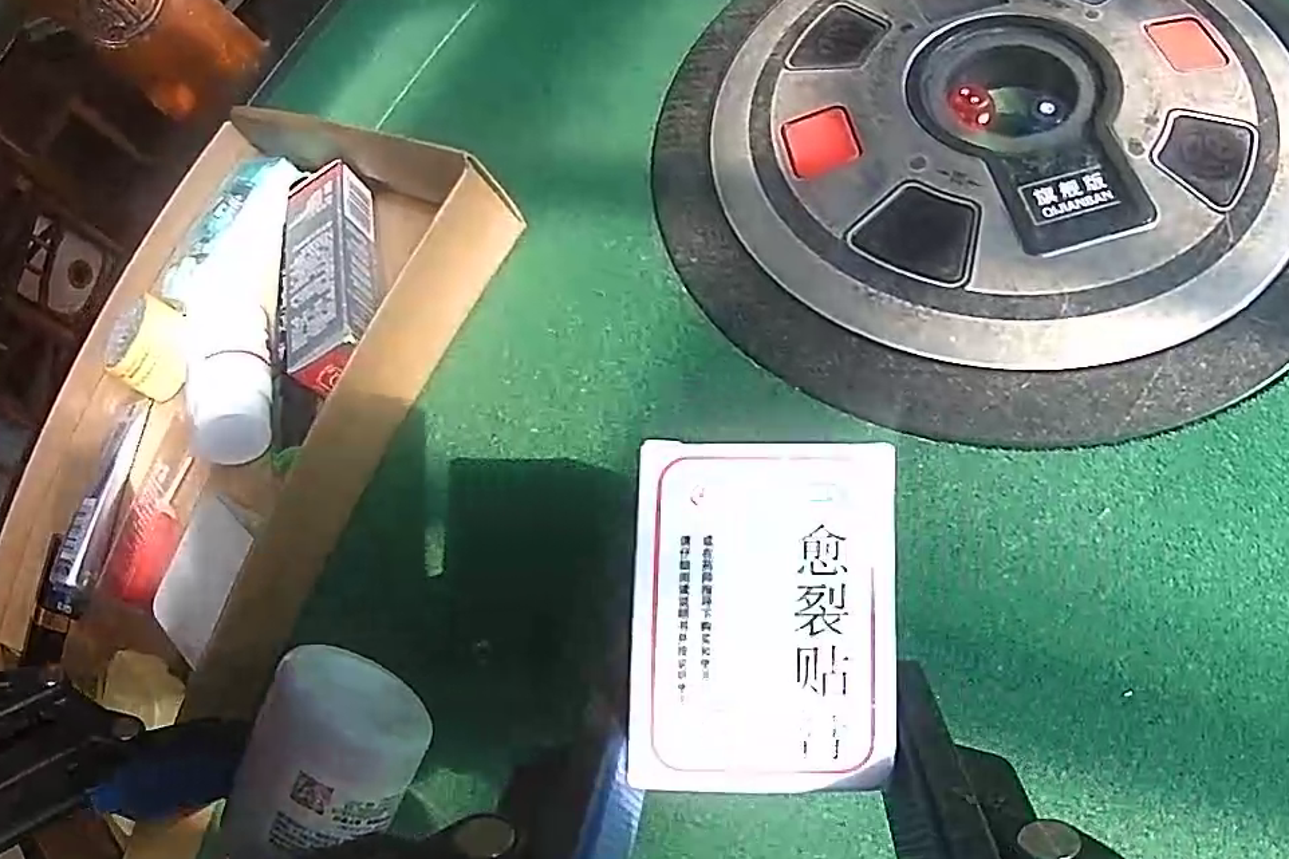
The span of the box at 764,552 from edge to edge is 3 cm.
The camera is separated from the box at 764,552 by 10 cm.
